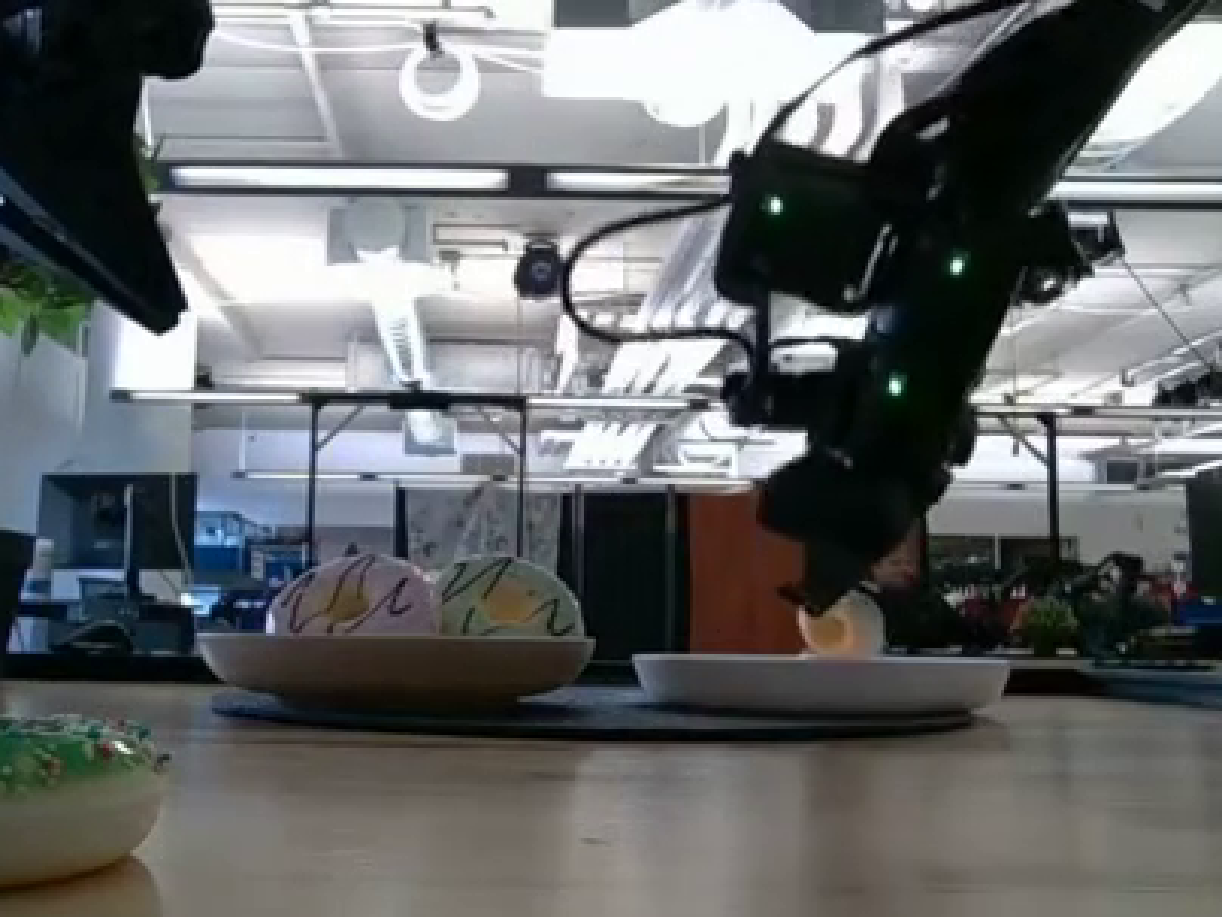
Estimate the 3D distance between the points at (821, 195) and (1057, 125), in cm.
9.8
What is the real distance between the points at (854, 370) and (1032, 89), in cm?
13.4
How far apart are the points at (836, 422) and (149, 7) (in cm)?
34.5
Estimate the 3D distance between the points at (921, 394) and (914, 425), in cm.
1.5
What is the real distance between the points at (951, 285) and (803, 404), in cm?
8.3
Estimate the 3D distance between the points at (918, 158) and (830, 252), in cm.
5.1
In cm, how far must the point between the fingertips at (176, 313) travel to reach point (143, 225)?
3.4
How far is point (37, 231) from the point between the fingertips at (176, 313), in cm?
5.8
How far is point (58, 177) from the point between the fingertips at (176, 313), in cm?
6.0
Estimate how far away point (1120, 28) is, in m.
0.428
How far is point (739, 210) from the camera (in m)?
0.459
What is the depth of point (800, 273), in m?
0.458
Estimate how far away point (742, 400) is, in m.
0.490
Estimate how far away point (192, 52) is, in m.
0.394
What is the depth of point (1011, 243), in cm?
42.0
